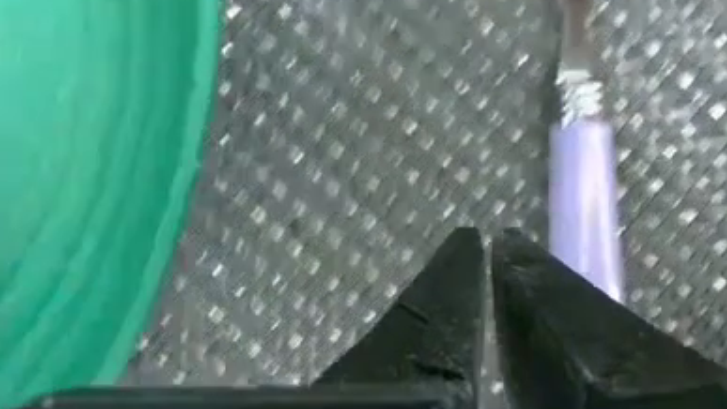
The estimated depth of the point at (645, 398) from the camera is 44 mm.
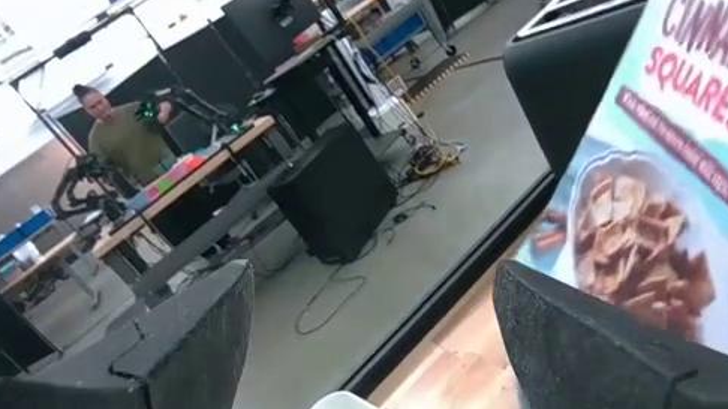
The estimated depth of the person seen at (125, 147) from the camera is 2858 mm.
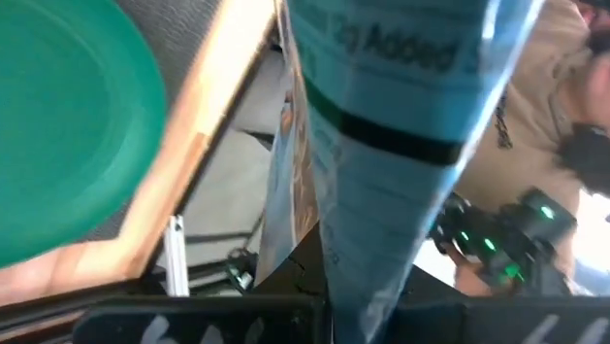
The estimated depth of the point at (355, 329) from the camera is 64 mm.
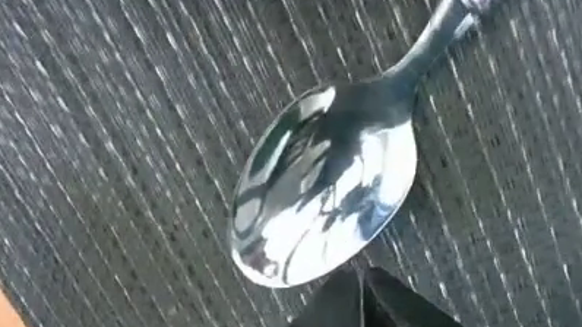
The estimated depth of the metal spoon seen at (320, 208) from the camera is 105 mm.
